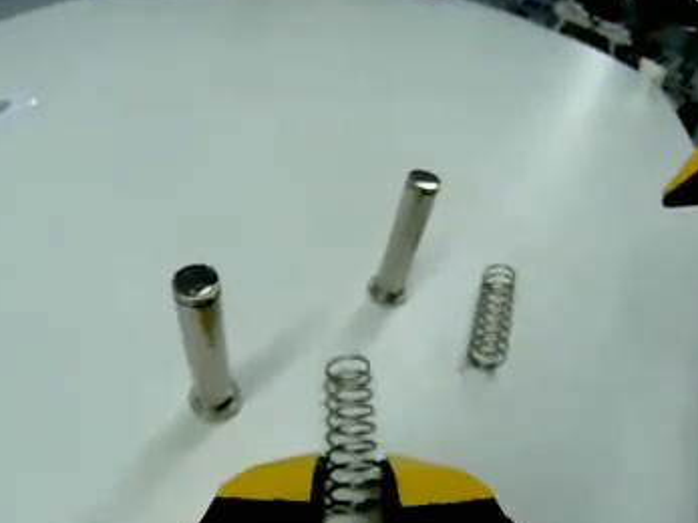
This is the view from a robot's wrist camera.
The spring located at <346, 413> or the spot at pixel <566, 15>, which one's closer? Should be the spring located at <346, 413>.
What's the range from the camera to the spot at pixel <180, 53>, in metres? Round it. 0.38 metres, roughly.
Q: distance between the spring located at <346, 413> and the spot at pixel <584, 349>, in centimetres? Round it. It comes to 12 centimetres.
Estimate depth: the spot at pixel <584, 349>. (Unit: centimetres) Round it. I'd estimate 17 centimetres.
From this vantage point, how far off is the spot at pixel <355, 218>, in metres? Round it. 0.22 metres from the camera.
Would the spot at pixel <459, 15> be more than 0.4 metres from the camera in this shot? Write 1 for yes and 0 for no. 1
